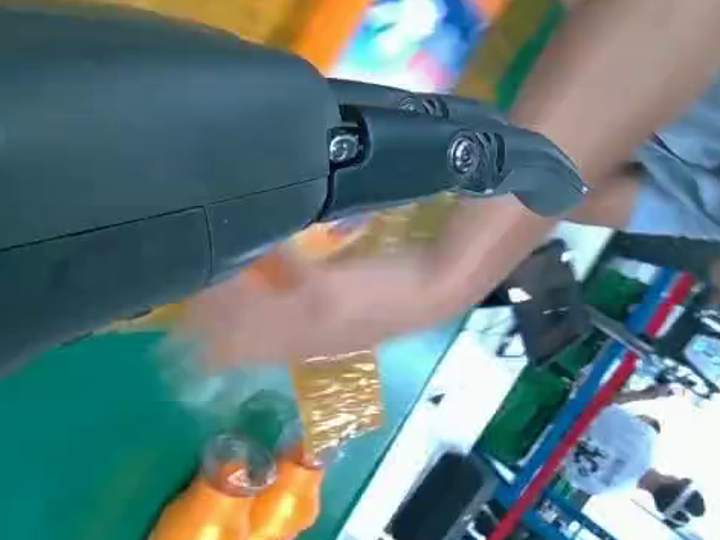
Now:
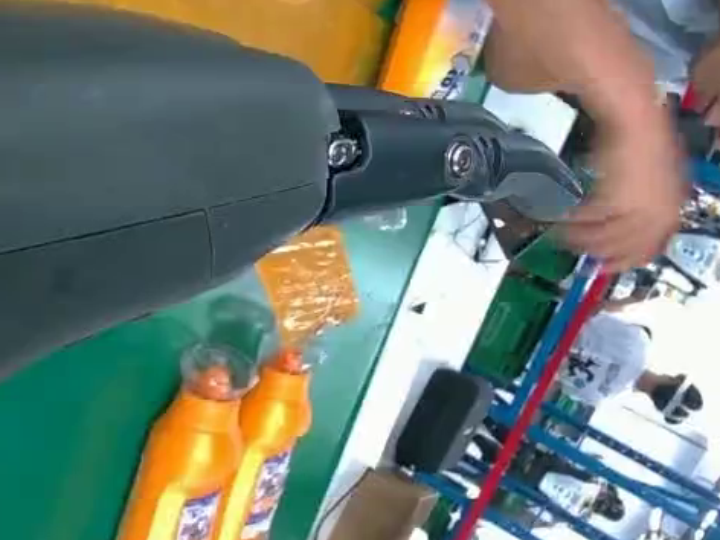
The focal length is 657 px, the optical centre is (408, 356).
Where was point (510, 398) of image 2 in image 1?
[512, 478]
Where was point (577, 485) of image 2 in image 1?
out of view
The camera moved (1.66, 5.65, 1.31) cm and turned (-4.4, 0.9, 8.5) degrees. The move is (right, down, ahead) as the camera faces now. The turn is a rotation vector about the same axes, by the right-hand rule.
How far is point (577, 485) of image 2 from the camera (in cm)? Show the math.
Same point in image 1: out of view, so can't triangulate
Depth ≈ 413.5 cm
